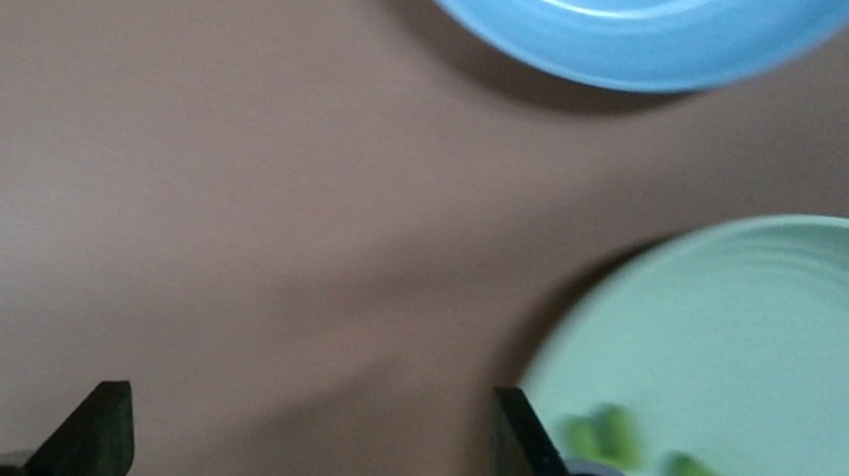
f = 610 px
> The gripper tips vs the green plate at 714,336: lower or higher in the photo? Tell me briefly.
The gripper tips are lower in the photo.
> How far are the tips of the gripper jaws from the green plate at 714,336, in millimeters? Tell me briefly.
The separation between the fingertips and the green plate at 714,336 measures 160 mm.
